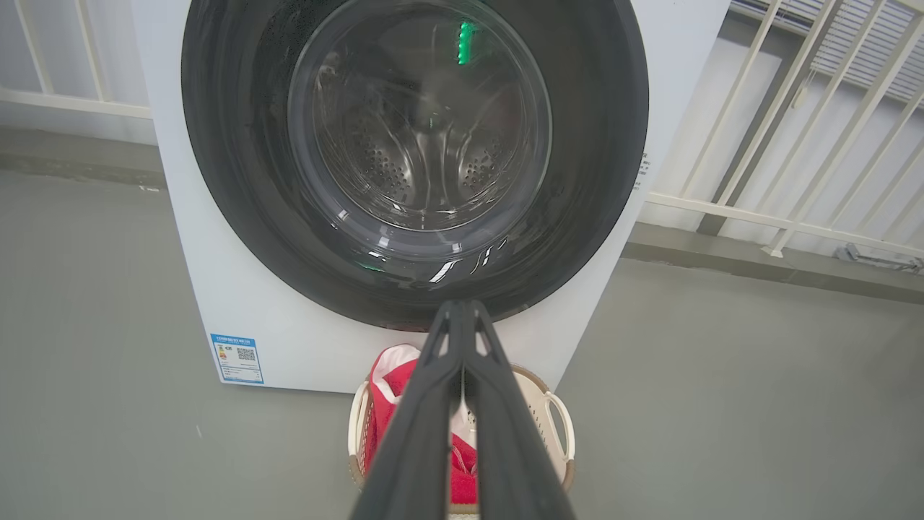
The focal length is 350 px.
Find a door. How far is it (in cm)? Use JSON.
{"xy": [599, 144], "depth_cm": 37.3}
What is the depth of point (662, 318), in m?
1.011
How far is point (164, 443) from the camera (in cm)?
49.6
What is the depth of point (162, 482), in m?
0.452
